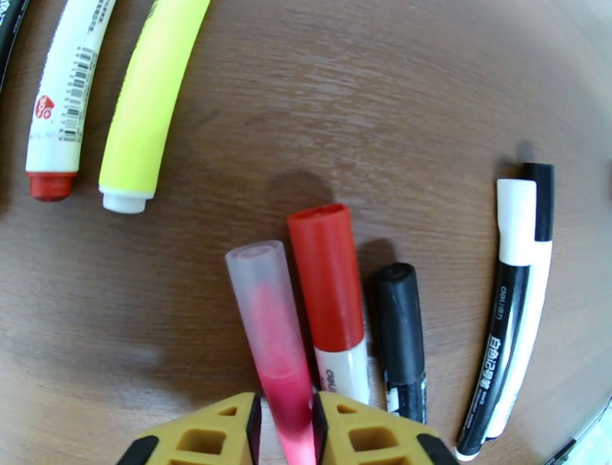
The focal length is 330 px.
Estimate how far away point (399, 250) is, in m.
0.098
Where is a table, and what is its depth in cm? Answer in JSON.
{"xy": [382, 115], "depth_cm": 8.8}
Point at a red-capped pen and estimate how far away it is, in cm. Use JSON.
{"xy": [330, 291], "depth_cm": 8.0}
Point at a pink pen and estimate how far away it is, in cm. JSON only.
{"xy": [287, 386], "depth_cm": 8.5}
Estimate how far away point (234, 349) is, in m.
0.093
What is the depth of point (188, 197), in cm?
8.2
